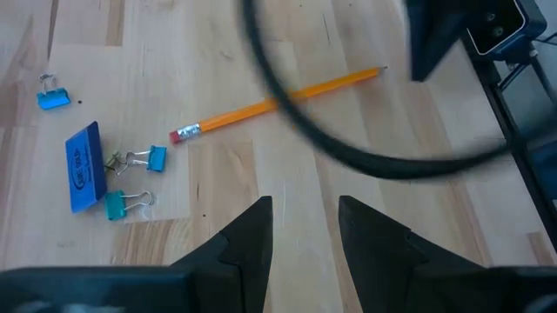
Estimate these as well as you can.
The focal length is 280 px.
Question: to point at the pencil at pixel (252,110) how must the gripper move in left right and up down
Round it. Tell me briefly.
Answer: 3 cm to the left and 2 cm up, roughly.

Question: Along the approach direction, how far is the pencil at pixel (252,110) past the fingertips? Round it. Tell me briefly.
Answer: About 11 cm along the axis.

